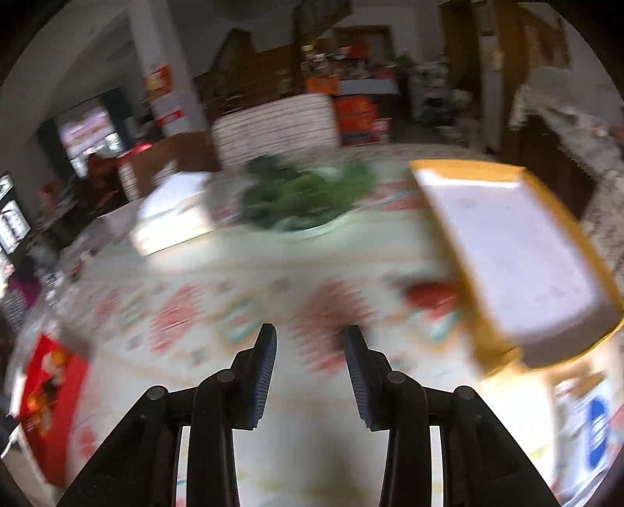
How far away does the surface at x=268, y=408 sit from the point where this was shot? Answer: 6.2 inches, roughly.
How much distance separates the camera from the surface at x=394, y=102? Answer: I'd estimate 101.7 inches.
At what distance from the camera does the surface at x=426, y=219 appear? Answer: I'd say 10.5 inches.
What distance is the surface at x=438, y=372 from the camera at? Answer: Estimated at 5.9 inches.
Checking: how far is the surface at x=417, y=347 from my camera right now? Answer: Approximately 6.6 inches.
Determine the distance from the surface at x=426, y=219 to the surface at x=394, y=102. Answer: I'd say 134.3 inches.
